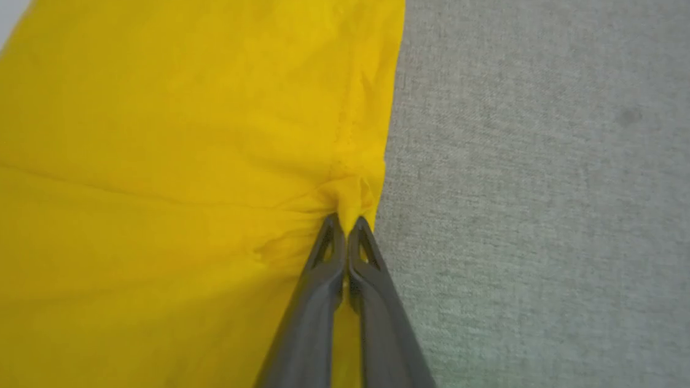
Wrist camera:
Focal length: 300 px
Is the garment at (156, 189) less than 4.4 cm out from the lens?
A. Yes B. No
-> B.
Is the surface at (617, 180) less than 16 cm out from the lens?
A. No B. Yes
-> B.
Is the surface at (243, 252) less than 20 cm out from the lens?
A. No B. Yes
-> B.
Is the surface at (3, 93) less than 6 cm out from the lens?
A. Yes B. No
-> B.
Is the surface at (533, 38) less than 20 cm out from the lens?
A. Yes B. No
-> A.
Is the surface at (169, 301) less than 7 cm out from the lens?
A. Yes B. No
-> B.
